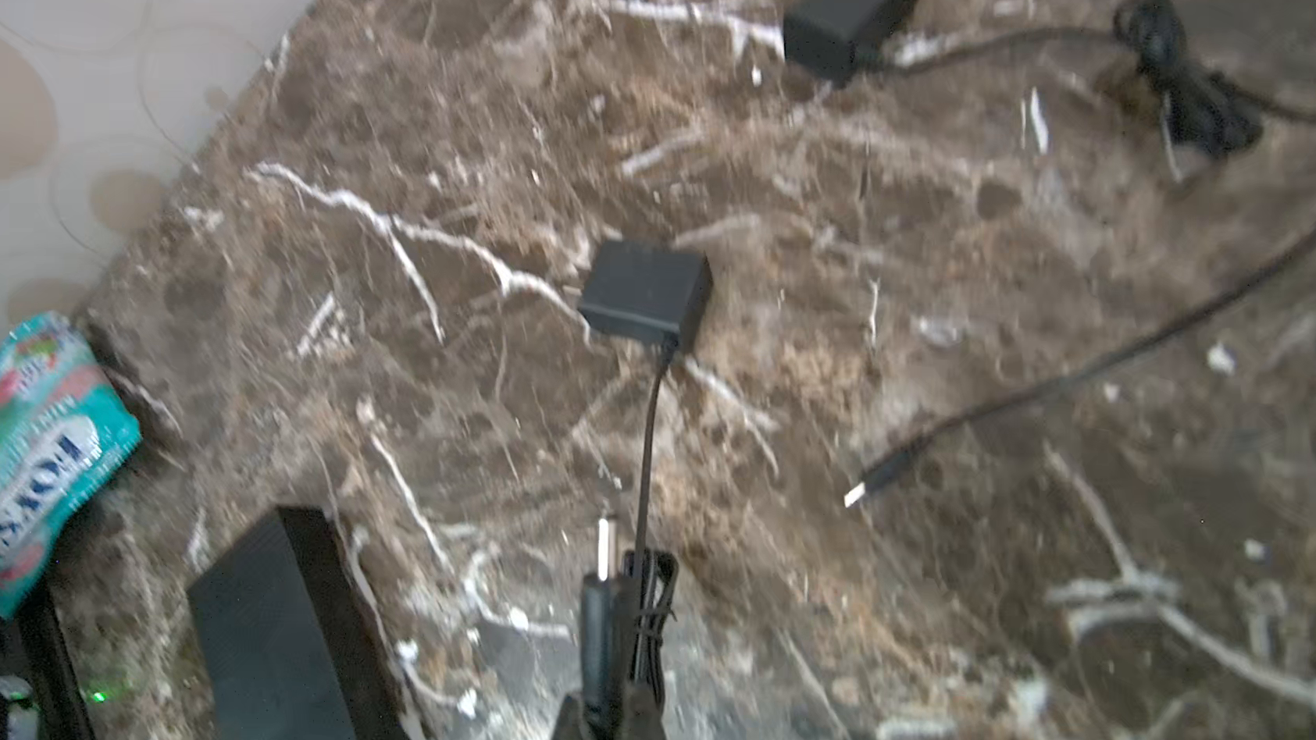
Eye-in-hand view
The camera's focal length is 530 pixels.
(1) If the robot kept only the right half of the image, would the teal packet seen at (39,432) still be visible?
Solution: no
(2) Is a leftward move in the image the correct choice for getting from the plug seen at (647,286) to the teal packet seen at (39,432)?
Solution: yes
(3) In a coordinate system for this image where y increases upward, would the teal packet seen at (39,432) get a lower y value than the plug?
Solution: yes
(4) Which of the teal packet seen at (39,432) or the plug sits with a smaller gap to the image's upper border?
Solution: the plug
